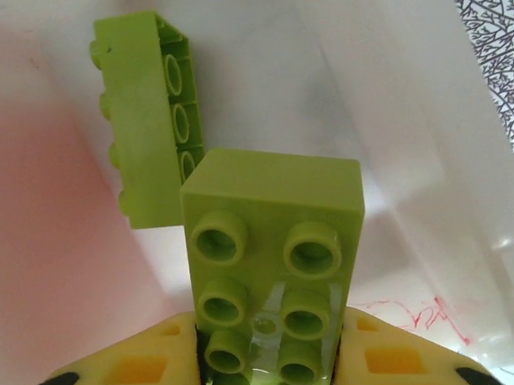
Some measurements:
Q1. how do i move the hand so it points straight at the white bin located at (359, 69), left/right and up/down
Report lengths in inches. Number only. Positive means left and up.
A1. [-1, +2]

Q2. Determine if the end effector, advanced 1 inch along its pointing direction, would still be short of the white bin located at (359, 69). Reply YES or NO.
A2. YES

